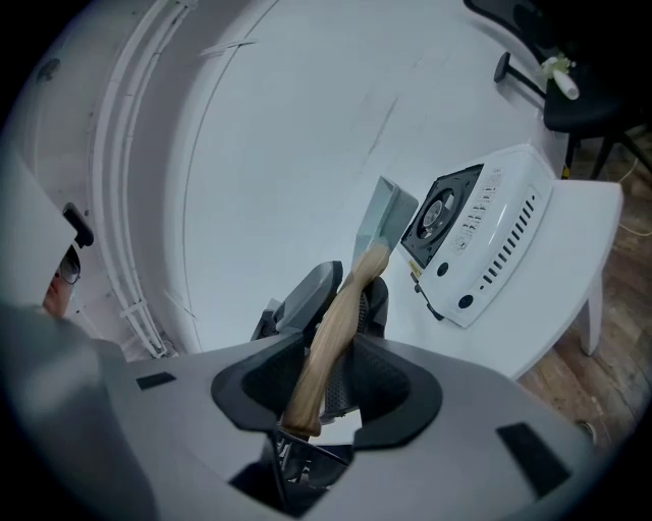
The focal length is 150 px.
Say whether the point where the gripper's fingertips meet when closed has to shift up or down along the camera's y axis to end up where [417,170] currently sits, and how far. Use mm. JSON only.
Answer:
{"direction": "up", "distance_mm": 409}

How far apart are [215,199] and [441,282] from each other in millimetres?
1128

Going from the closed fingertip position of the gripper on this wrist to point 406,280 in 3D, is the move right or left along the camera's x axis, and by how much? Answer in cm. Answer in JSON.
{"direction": "right", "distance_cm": 28.0}

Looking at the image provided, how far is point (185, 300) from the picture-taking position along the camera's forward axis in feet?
4.121

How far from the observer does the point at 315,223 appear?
0.704 meters

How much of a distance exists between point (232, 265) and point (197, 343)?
1.457m

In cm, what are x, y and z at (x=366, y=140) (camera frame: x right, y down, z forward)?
(15.9, -48.2, 52.2)

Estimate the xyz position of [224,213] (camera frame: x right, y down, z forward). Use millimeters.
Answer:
(-619, -287, 818)

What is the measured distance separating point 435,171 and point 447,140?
14.6cm

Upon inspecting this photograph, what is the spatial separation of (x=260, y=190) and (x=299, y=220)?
264 millimetres

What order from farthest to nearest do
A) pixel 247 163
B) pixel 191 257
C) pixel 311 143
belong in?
pixel 191 257 → pixel 247 163 → pixel 311 143

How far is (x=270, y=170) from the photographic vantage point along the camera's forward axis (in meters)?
0.668

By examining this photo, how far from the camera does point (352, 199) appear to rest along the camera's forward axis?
62.4 centimetres

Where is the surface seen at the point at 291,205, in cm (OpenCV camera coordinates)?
(-16.5, -26.4, 70.2)

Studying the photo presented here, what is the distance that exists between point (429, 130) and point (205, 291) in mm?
1811

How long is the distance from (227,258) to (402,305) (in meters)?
1.033

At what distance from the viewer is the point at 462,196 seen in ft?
0.742

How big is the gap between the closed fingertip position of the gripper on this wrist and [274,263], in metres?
0.792

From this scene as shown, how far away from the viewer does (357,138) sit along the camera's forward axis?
528 mm

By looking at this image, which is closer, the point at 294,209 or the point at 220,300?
the point at 294,209

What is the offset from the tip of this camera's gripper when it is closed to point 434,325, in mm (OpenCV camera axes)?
(226, 79, 157)

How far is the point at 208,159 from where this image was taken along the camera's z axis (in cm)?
72.4

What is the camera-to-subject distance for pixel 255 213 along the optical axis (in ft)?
2.519

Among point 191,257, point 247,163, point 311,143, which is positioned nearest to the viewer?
point 311,143

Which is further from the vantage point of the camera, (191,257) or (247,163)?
(191,257)

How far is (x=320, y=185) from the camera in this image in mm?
638
